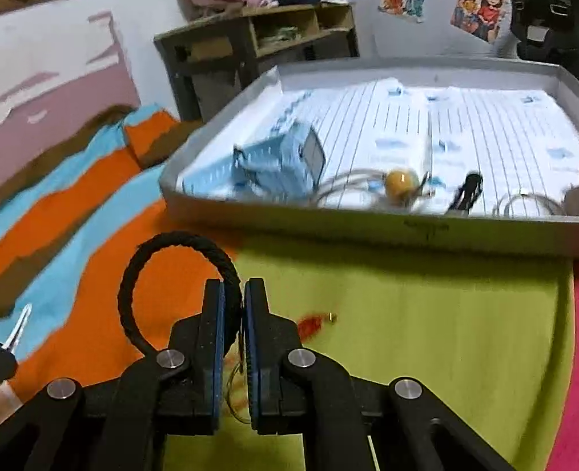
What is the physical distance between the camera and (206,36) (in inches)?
38.53

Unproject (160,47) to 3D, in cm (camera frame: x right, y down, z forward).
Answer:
(-44.5, -67.0, 106.3)

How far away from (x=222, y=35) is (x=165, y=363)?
1103mm

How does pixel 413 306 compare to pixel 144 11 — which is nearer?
pixel 413 306

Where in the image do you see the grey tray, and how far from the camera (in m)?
(425, 228), 0.169 m

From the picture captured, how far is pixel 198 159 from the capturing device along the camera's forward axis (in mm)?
276

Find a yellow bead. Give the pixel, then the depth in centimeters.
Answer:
(401, 183), 19.5 centimeters

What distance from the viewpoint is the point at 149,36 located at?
3.346 feet

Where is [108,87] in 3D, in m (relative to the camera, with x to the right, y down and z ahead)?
(-0.560, -0.465, 0.928)

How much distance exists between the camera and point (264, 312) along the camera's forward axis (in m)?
0.099

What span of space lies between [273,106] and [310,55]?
1.876m

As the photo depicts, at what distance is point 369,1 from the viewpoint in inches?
65.04

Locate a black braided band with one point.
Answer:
(167, 271)

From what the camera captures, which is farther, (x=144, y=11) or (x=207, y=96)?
(x=207, y=96)

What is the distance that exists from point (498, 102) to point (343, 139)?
0.547ft

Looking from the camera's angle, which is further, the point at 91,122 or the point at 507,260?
the point at 91,122

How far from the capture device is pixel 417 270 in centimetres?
18.6

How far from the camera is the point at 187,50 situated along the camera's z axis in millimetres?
1030

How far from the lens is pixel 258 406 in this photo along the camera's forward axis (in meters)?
0.069

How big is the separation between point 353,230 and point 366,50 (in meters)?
2.025
